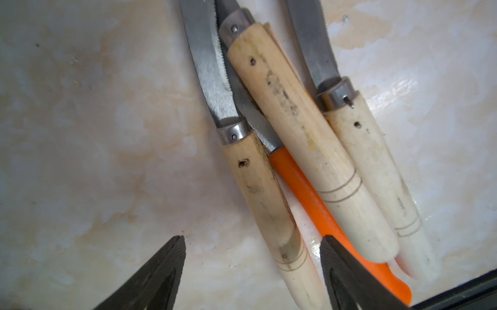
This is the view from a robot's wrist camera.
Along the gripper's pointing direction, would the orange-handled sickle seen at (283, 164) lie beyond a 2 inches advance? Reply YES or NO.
NO
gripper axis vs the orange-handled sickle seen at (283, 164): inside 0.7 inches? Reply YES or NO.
NO
